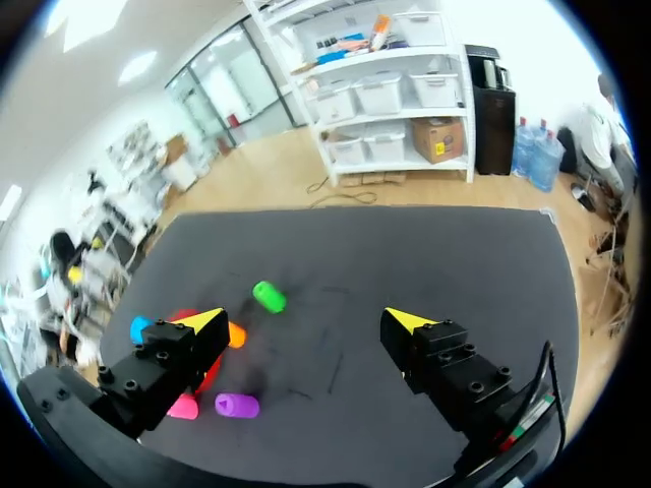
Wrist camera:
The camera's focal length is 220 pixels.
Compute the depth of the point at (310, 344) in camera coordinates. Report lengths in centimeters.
Looks like 27.1 centimeters.
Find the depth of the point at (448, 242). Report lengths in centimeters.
Roughly 29.1 centimeters from the viewpoint.
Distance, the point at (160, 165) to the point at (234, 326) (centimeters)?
About 409.6 centimeters.
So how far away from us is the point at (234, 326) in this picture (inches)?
It's about 11.5 inches away.
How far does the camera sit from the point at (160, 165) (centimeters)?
Approximately 304.8 centimeters.
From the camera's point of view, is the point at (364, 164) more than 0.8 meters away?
yes
